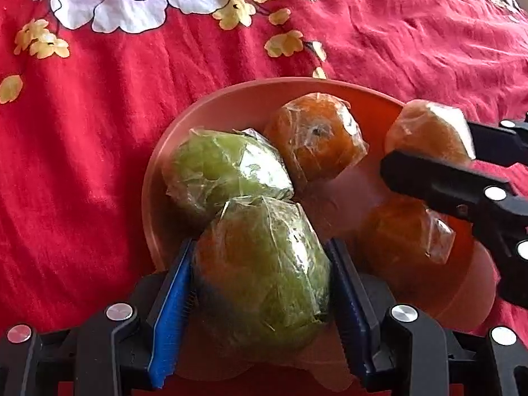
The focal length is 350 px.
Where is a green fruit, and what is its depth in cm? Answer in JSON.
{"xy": [261, 263], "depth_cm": 9.7}
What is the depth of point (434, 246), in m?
0.126
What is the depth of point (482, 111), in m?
0.223
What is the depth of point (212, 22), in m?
0.198
